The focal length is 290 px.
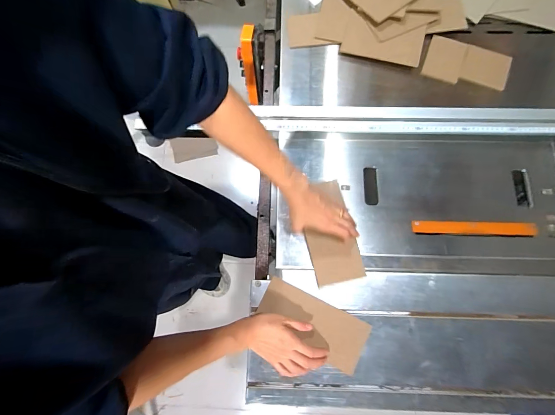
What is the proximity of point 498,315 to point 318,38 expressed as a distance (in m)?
0.736

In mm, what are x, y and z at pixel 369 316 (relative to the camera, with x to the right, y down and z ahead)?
(185, 220, 580)

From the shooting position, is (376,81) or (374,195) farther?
(376,81)

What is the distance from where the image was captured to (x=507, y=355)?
21.88 inches

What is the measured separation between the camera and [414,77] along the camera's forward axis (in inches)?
27.57

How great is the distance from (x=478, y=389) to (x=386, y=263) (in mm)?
277

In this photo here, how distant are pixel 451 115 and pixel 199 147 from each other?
1.110 m

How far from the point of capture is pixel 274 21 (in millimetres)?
821

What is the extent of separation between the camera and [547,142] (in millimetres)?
667

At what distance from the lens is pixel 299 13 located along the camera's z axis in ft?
2.546

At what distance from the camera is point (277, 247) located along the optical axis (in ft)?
2.013

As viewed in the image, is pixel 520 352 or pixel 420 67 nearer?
pixel 520 352

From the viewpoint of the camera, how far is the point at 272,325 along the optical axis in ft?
1.711

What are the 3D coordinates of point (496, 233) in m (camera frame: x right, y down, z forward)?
(0.463, 0.055, 0.609)

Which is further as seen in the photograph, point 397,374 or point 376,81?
point 376,81

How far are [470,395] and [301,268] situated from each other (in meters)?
0.387

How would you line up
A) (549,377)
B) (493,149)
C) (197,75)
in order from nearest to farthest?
1. (197,75)
2. (549,377)
3. (493,149)

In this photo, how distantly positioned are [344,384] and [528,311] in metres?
0.391

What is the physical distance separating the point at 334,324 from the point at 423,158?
415mm

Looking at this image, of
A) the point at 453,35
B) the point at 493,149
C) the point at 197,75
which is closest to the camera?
the point at 197,75

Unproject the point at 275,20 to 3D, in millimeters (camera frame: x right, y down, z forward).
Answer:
(-5, -533, 820)

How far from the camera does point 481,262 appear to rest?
596mm

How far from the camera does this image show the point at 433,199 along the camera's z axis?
0.631 meters
